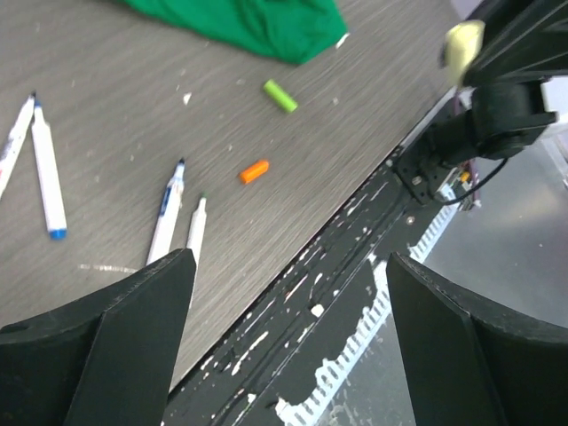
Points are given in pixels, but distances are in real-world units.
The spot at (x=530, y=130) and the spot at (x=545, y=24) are 11.7 inches apart.
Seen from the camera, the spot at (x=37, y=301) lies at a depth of 11.4 inches.
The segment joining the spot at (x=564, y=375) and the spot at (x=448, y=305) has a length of 1.5 inches.
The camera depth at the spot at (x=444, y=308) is 3.6 inches.
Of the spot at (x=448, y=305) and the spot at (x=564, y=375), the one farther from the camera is the spot at (x=448, y=305).
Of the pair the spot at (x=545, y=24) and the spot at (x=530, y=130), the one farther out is the spot at (x=530, y=130).
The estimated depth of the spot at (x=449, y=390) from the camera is 3.5 inches.
